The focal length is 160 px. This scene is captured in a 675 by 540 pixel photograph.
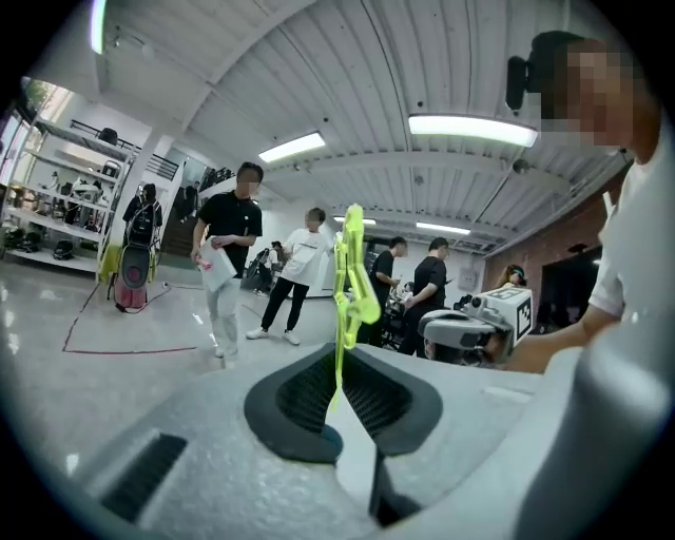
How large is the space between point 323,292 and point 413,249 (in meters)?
3.381

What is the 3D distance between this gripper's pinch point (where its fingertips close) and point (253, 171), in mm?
1308

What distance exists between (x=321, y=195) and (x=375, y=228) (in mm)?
1953

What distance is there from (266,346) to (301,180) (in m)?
3.537

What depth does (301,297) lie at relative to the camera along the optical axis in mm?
2079

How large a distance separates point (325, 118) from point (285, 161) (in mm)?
1507

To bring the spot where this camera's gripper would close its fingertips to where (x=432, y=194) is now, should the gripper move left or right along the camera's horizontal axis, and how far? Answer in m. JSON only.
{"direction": "right", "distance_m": 1.871}

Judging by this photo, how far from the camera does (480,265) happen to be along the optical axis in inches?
163.46

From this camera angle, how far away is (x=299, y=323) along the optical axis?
274.0 centimetres

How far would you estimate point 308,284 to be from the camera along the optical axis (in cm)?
202.0

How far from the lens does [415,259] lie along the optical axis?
15.971ft

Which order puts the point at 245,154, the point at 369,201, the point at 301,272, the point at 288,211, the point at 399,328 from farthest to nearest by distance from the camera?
1. the point at 288,211
2. the point at 369,201
3. the point at 245,154
4. the point at 399,328
5. the point at 301,272

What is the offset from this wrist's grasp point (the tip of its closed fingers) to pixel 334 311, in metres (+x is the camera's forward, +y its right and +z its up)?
(4.047, -0.079, -1.145)

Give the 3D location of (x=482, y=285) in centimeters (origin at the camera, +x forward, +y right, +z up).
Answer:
(409.6, 470.0, -59.8)

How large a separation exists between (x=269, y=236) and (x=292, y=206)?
117.2cm

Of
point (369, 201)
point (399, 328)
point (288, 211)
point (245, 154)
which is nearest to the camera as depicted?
point (399, 328)

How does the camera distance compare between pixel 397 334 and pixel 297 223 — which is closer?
pixel 397 334

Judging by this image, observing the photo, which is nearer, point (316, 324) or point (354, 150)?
point (354, 150)

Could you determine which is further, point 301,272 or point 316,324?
point 316,324

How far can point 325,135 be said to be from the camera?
196.8 cm

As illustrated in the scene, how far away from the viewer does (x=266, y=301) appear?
137.21 inches

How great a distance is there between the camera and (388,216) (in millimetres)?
4034

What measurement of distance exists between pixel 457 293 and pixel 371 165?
183.94 inches

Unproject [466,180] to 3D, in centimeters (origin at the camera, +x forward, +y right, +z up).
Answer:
(199.2, 211.3, 141.2)

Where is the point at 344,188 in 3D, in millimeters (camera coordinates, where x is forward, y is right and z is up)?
(3491, 159, 1841)

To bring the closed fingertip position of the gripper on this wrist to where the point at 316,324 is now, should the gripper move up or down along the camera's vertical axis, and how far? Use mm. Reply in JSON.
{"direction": "down", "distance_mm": 1043}

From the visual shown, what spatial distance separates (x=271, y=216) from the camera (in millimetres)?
4648
